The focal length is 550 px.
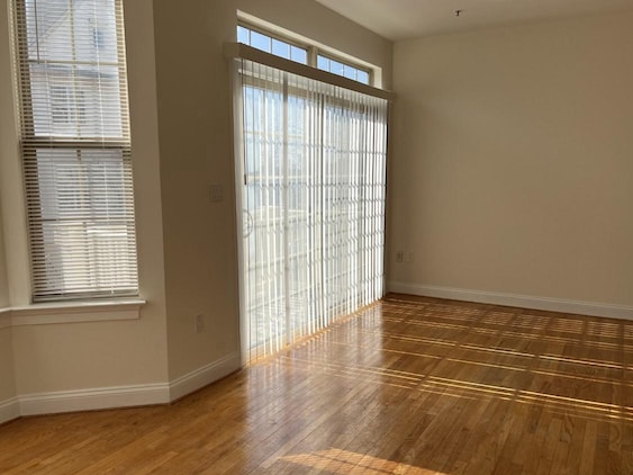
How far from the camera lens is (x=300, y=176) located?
4360 mm

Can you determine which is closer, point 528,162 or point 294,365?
point 294,365

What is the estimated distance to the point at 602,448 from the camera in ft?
9.08

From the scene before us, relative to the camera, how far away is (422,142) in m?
5.92

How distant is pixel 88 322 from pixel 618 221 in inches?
179

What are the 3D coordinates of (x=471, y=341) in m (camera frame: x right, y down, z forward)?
(1.27, 0.85, 4.52)

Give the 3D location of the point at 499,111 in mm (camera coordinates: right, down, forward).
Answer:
(1817, -1243, 5511)

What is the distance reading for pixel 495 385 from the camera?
142 inches

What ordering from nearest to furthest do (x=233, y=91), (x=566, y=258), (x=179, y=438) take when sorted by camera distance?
(x=179, y=438)
(x=233, y=91)
(x=566, y=258)

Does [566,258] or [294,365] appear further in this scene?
[566,258]

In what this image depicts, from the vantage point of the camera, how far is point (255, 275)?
12.9ft

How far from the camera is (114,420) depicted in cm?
309

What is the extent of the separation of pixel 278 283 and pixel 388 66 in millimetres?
2991

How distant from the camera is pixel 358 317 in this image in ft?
17.1

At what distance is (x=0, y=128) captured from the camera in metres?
2.97

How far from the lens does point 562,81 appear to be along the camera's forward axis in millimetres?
5198

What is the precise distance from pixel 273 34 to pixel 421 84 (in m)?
2.16

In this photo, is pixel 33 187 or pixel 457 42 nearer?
pixel 33 187

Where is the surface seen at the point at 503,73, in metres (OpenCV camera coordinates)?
(1.83, -1.60, 5.46)

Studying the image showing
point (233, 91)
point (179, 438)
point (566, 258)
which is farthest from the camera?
point (566, 258)

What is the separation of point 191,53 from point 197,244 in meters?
1.16

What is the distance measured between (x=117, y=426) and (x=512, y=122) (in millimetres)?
4439

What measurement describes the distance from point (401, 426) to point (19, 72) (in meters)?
2.82
